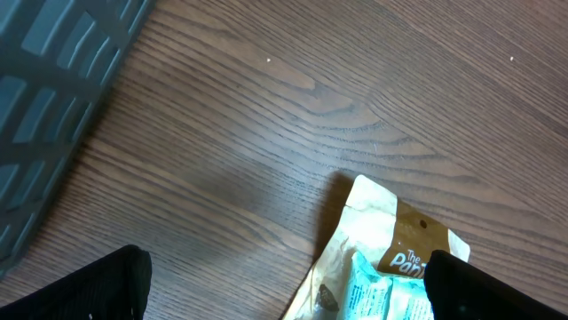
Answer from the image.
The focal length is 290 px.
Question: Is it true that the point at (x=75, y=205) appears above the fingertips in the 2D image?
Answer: Yes.

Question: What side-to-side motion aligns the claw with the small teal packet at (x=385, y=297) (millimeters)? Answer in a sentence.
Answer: The left/right displacement of the small teal packet at (x=385, y=297) relative to the tool tip is 77 millimeters right.

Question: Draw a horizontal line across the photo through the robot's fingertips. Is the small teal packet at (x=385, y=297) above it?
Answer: No.

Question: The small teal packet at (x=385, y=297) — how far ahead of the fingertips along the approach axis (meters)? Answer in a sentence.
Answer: Along the tool axis, the small teal packet at (x=385, y=297) sits beyond the tool tip by 0.077 meters.

